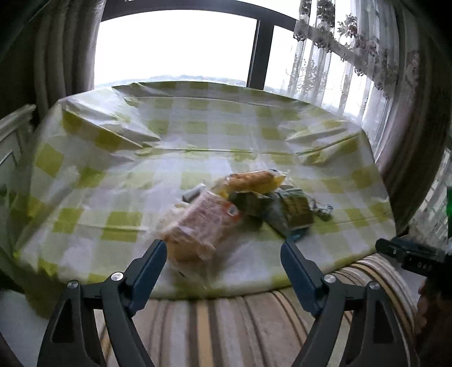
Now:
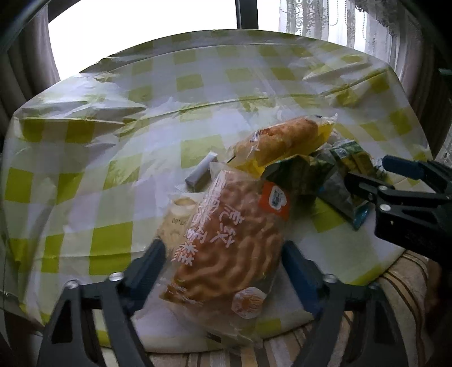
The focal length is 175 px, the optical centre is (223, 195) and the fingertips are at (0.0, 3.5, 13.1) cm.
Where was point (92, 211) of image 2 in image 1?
[110, 200]
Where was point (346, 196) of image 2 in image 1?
[283, 221]
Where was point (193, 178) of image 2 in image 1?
[188, 195]
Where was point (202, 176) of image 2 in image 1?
[193, 196]
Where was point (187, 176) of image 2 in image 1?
[184, 194]
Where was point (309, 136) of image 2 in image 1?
[264, 182]
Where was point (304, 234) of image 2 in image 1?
[250, 239]
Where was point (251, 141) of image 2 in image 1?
[225, 179]
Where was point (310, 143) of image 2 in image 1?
[264, 186]
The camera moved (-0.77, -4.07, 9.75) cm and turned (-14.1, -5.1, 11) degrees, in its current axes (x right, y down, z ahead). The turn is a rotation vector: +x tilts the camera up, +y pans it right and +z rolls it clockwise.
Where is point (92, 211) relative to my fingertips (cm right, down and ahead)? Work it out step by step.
In image 1: (110, 200)
Lens distortion: too large to triangulate
Depth ≈ 16.9 cm
Right of the camera ≈ -15.9 cm
Down from the camera ≈ 2.0 cm
From the fingertips = (right, down, depth) − fingertips = (-15.9, 2.0, 16.9) − (0.0, 3.5, 13.1) = (-15.9, -1.5, 3.8) cm
Is that point where the fingertips would close? no
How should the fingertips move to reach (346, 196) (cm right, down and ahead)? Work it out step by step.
In image 1: (283, 221)
Lens distortion: too large to triangulate
Depth ≈ 13.7 cm
Right of the camera ≈ 11.8 cm
Down from the camera ≈ 0.1 cm
From the fingertips = (right, down, depth) − fingertips = (11.8, 0.1, 13.7) − (0.0, 3.5, 13.1) = (11.8, -3.4, 0.6) cm
Is that point where the fingertips would close? no
